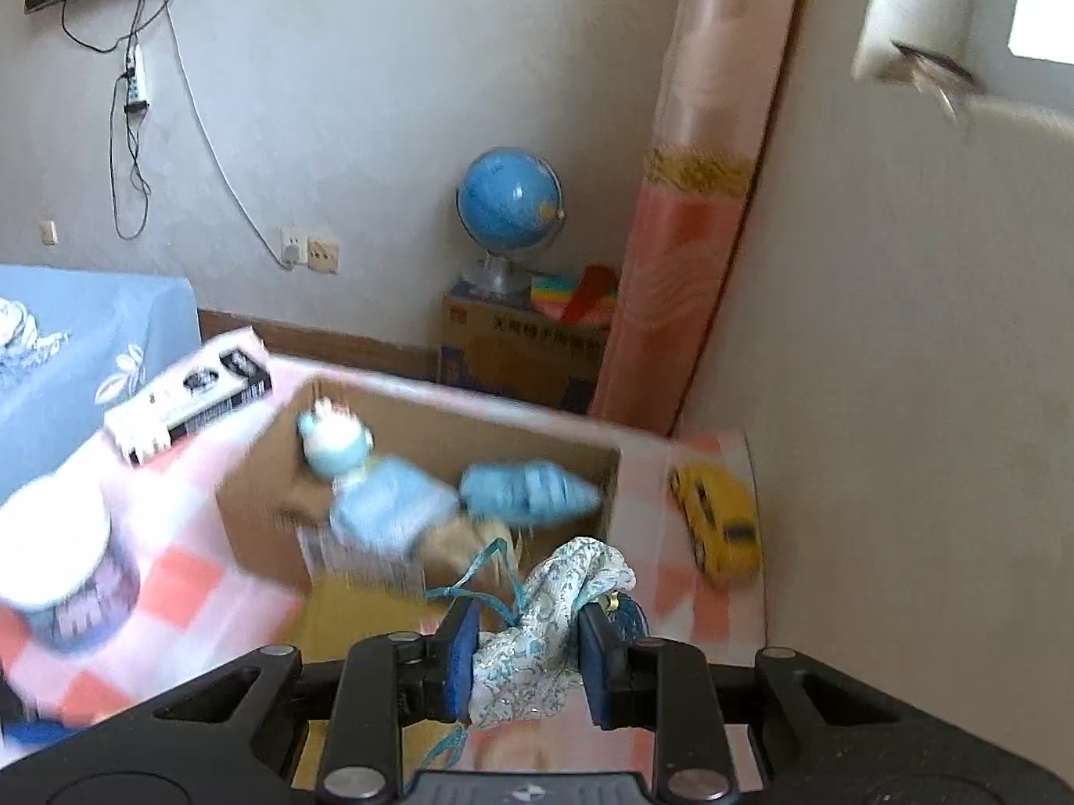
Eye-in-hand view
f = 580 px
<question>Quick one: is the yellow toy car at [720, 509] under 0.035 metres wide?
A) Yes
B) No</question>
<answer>B</answer>
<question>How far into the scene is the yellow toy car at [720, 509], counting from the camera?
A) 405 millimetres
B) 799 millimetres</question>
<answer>A</answer>
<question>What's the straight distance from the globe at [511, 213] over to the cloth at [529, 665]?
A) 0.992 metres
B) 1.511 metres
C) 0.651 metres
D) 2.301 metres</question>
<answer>A</answer>
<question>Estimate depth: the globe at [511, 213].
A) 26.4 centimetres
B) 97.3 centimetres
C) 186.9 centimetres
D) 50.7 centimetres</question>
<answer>B</answer>
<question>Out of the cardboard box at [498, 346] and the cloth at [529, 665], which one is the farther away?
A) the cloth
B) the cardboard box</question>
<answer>B</answer>
